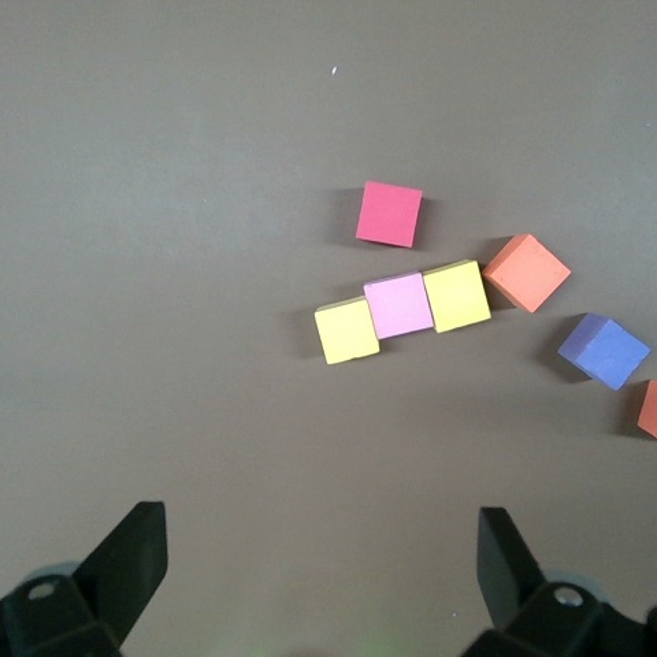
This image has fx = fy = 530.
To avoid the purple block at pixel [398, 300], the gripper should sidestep left.
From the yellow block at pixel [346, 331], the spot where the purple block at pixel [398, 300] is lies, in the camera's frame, 2.2 inches to the right, 1.3 inches up and 0.1 inches back.
